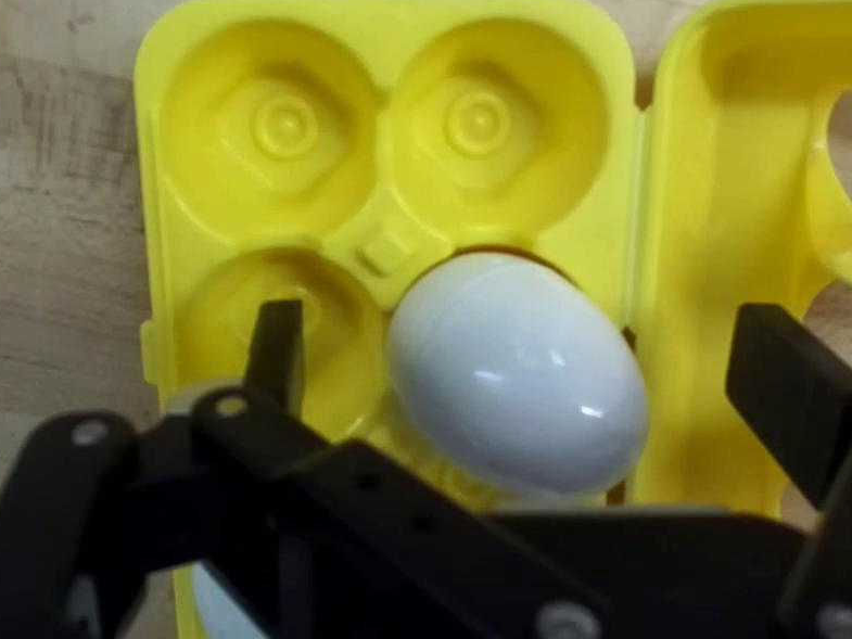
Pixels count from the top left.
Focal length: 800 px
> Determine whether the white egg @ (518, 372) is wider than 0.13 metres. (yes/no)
No.
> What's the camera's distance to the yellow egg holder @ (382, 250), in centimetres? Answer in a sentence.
From where the picture was taken, the yellow egg holder @ (382, 250) is about 16.7 centimetres away.
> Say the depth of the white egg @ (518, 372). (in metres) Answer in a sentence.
In this image, the depth of the white egg @ (518, 372) is roughly 0.151 metres.
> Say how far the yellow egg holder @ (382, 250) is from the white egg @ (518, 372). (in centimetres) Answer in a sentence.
distance from the yellow egg holder @ (382, 250) to the white egg @ (518, 372) is roughly 3.8 centimetres
